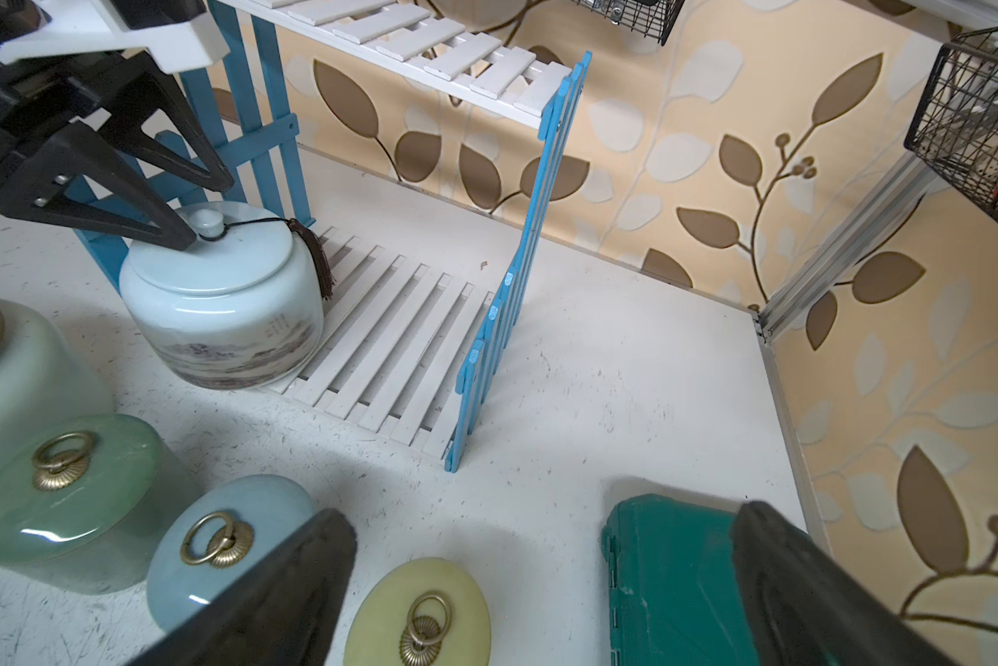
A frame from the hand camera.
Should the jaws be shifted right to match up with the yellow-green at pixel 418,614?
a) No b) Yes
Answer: a
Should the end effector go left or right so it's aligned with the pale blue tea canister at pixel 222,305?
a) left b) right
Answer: a
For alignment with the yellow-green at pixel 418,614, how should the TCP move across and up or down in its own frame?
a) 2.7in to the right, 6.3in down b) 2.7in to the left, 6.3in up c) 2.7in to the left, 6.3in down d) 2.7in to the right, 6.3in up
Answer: c
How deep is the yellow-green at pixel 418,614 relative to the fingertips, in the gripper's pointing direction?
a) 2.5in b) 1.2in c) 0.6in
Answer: a
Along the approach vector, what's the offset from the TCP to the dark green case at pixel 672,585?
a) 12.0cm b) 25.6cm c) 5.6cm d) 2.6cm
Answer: a
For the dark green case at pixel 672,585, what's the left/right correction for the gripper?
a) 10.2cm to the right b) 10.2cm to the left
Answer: a
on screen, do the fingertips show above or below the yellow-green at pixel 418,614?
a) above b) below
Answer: a
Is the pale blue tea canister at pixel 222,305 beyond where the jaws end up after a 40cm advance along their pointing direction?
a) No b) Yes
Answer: a
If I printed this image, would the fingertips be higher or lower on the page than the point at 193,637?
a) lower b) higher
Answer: b
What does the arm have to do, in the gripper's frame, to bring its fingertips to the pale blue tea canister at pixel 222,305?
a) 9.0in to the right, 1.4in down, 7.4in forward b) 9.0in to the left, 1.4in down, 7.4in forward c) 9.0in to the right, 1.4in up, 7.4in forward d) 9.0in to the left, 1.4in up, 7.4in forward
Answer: b
